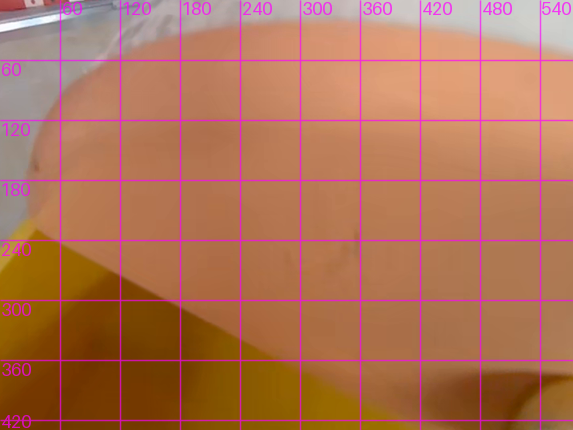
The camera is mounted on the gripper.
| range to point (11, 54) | 366 mm. |
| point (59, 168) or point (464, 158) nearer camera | Point (464, 158). |
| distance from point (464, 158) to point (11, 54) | 387 mm. |
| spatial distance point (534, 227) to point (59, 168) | 75 mm. |
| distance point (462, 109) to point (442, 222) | 15 mm. |
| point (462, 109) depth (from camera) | 53 mm. |
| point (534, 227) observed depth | 58 mm. |
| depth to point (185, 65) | 66 mm. |
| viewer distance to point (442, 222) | 64 mm. |
